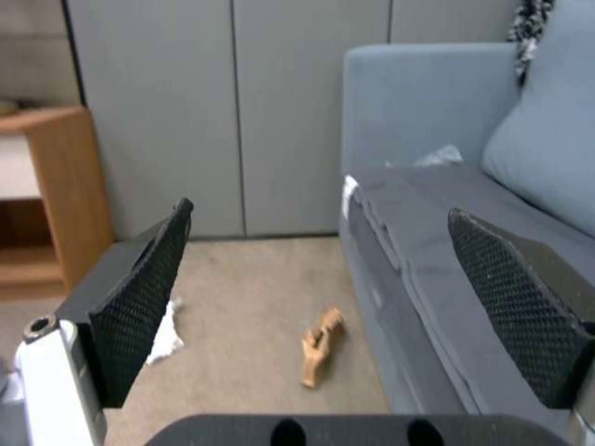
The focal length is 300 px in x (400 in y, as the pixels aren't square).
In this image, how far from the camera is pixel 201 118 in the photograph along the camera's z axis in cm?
111.4

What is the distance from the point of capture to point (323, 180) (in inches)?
47.15

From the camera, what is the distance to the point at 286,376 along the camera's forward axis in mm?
715

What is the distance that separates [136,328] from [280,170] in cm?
111.2

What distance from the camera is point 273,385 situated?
27.46 inches

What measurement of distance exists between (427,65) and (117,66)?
1043 millimetres

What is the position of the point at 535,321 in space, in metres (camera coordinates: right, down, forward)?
(0.061, 0.018, 0.077)

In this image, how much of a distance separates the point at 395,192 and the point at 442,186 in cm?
14.3

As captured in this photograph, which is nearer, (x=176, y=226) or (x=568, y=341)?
(x=568, y=341)

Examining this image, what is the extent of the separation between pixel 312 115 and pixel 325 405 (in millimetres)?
762

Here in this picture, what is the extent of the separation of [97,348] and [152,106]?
118.6cm

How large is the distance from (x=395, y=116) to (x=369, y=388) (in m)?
0.623

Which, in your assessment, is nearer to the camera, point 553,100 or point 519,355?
point 519,355

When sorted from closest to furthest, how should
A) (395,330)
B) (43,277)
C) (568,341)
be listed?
1. (568,341)
2. (395,330)
3. (43,277)

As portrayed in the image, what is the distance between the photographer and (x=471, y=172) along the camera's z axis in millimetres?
873

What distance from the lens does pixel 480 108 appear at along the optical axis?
0.949 m

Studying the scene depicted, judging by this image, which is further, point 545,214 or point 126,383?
point 545,214

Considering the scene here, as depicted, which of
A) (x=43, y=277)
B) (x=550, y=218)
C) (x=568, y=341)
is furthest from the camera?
(x=43, y=277)

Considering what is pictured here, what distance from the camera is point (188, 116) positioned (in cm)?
111.0

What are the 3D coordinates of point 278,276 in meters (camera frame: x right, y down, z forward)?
(-0.065, 0.123, 1.041)

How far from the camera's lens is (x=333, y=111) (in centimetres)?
112.1

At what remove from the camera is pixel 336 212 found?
1.244 metres

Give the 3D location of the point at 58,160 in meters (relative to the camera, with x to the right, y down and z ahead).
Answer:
(-0.736, -0.160, 0.926)
